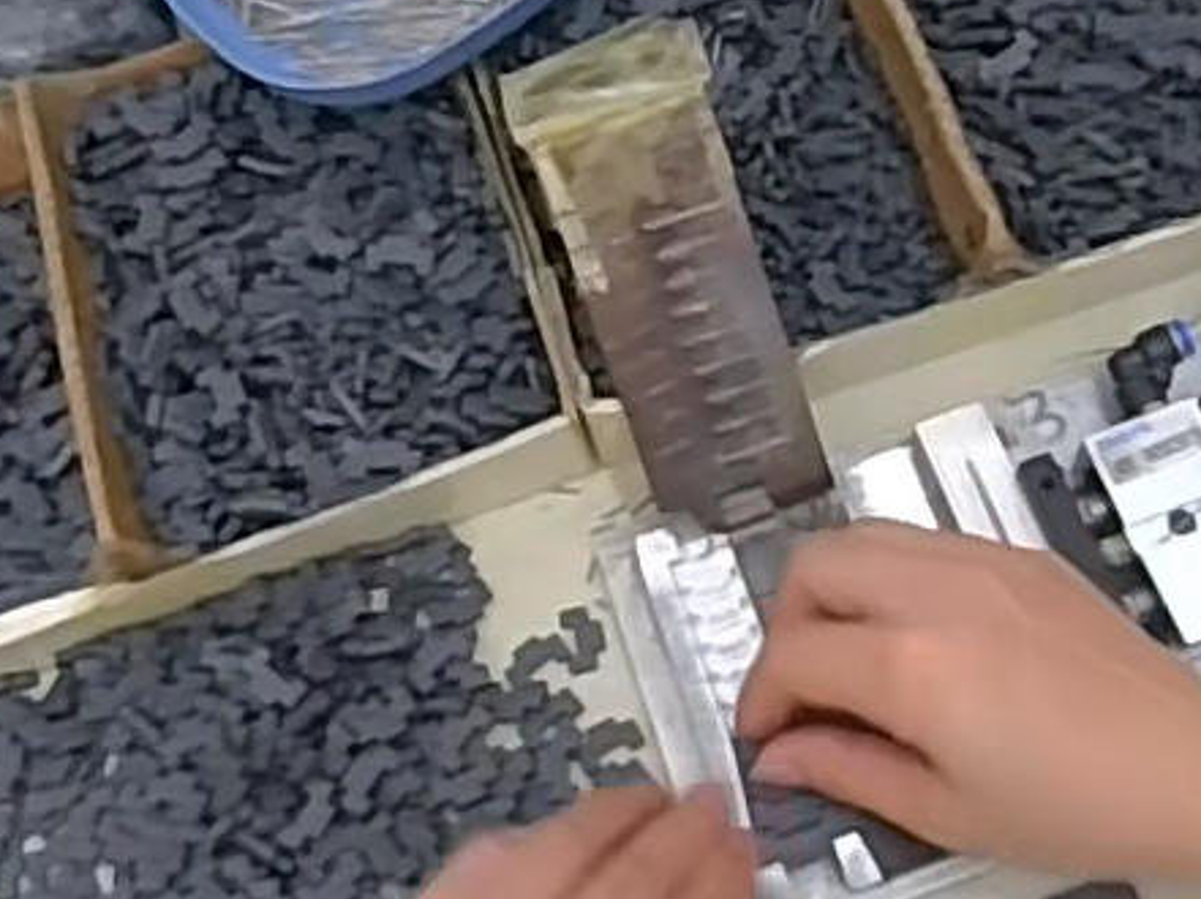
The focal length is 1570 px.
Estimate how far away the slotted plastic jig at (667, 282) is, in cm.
43.2
